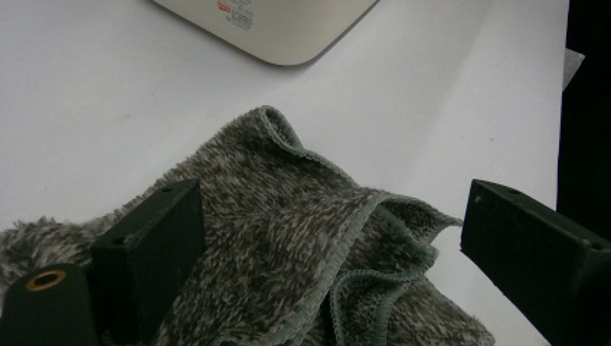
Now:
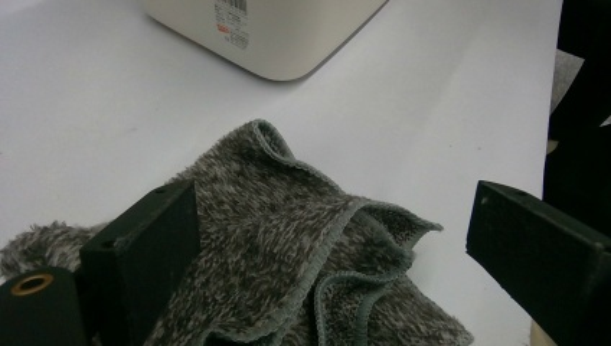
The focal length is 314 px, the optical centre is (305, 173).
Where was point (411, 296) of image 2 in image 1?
[428, 294]
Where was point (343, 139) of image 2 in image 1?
[352, 128]
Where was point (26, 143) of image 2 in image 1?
[9, 130]
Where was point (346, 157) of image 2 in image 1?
[355, 148]
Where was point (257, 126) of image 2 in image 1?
[264, 113]
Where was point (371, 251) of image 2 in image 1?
[388, 248]
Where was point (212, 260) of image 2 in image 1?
[219, 258]
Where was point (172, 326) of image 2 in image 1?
[177, 333]
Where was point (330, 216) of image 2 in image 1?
[348, 211]
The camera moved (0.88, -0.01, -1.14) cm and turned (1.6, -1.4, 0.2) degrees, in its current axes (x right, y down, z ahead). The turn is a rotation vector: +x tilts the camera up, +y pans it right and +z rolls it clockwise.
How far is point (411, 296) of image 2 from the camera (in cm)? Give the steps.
Same point in image 1: (428, 294)
Lens distortion: small
Corrected for the turn = (428, 294) rotated by (-1.6, 1.4, -0.2) degrees = (439, 305)
Disparity in x = 439 - 411 = 28 px
Pixels from centre = 439 - 305 = 134 px
Depth = (focal length * move right - pixels from centre * move ahead) / disparity = (314 * 0.88 - 134 * (-1.14)) / 28 = (276.32 - (-152.76)) / 28 = 429.08 / 28 = 15.3 cm
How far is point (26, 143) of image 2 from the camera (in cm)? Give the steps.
Same point in image 1: (9, 130)
Lens distortion: small
Corrected for the turn = (9, 130) rotated by (-1.6, 1.4, -0.2) degrees = (24, 141)
Disparity in x = 24 - 26 = -2 px, too small to triangulate
Depth by eye ~ 18.7 cm
